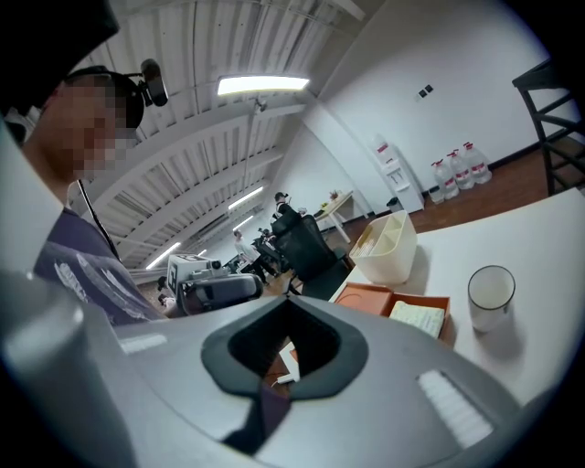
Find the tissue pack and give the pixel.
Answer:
(418, 319)

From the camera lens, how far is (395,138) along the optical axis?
5.268 ft

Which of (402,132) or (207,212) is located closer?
(402,132)

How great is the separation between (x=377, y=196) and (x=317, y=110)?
78.29 inches

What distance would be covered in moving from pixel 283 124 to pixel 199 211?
3717mm

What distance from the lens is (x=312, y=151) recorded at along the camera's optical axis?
9.942ft

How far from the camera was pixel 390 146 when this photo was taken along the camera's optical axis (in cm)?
157.2

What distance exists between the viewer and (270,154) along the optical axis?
356.1 centimetres

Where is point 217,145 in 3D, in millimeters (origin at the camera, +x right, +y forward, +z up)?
(-1501, 2299, 1705)

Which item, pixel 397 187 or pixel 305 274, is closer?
pixel 305 274

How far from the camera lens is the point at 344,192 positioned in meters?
3.06

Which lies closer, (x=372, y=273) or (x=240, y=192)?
(x=372, y=273)

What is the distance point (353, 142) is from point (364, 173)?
59.0 centimetres

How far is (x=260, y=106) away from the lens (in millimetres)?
1384

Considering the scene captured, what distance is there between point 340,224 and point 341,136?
223.2 cm

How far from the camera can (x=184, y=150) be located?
1865mm

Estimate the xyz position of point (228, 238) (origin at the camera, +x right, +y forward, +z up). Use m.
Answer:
(-2.500, 5.083, -0.274)

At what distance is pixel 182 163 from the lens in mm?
2085
